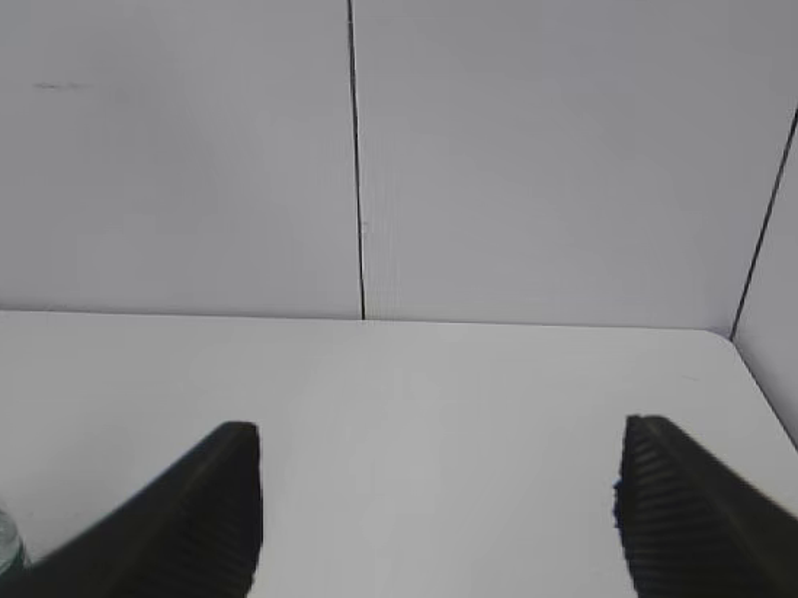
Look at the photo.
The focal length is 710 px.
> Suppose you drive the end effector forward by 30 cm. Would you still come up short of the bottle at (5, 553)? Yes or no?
No
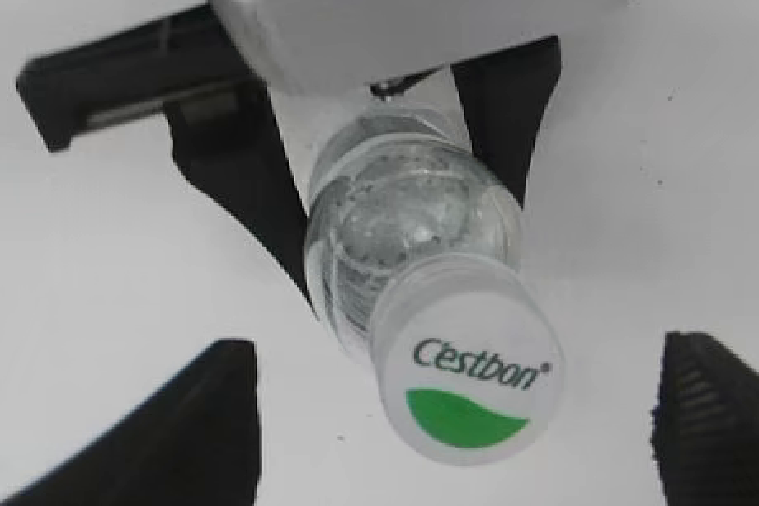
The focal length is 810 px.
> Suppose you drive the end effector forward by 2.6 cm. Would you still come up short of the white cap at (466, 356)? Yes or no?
No
